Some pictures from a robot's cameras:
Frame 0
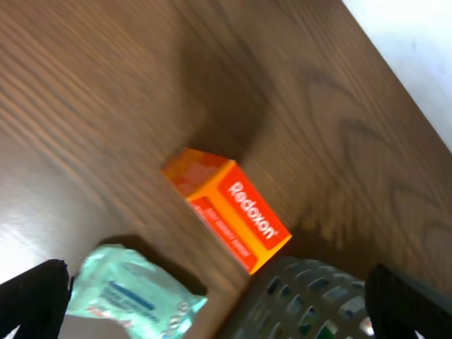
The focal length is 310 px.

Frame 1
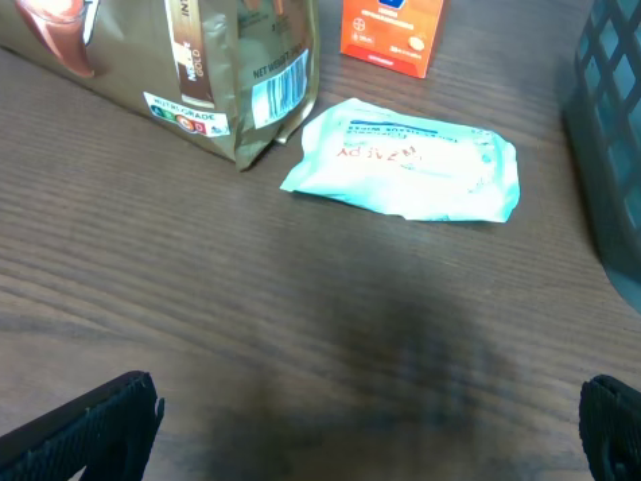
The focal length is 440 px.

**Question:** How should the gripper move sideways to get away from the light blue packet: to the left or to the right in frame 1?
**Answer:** left

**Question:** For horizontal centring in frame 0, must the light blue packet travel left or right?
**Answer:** right

